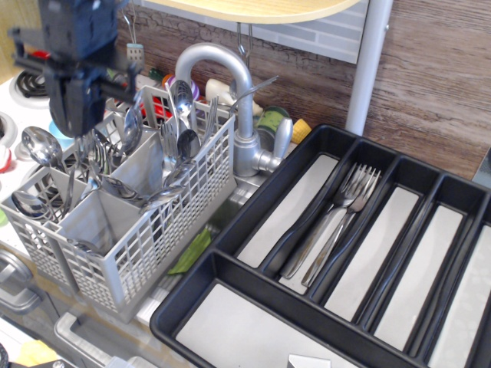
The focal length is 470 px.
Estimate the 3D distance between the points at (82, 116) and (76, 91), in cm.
1.9
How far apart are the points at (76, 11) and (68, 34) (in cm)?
1.7
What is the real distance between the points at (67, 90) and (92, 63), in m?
0.044
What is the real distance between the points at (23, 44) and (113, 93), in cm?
7.8
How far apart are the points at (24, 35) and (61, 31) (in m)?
0.041
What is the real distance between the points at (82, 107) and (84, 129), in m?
0.021
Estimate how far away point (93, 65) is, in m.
0.308
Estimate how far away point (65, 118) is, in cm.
34.7
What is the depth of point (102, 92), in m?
0.324
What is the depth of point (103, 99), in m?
0.347
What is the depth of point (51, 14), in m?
0.295
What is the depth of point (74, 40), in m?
0.299
